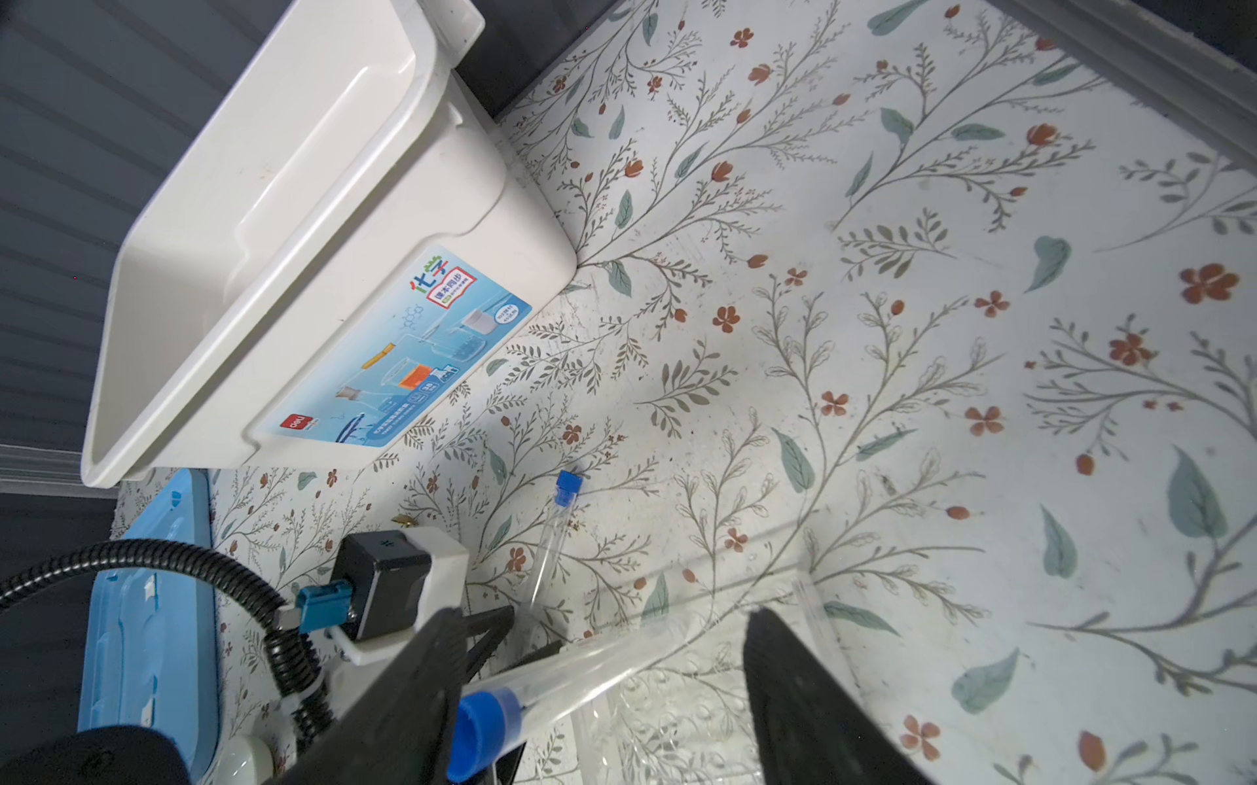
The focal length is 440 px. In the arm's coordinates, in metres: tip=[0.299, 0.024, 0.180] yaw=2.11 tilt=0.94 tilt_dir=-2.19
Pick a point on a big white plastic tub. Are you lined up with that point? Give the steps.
Big white plastic tub: at (342, 252)
Where the gripper would land, going straight down: (751, 590)
Offset right in the image ≈ -0.158 m
Offset up in the image ≈ 0.155 m
Image right, in the arm's axes = (cos(yaw), sin(yaw)) = (cos(2.11), sin(2.11)) = (-0.513, 0.858)
Image up, in the arm's axes = (-sin(yaw), cos(yaw)) = (-0.858, -0.513)
Move = offset right × image right + offset up × image up = -0.158 × (-0.513, 0.858) + 0.155 × (-0.858, -0.513) = (-0.052, -0.215) m
Target = tip + move = (0.299, 0.024) + (-0.052, -0.215) = (0.247, -0.191) m
Length of the move = √((-0.052)² + (-0.215)²) = 0.221 m
Lined up (within 0.02 m)? 0.221 ≥ 0.02, so no
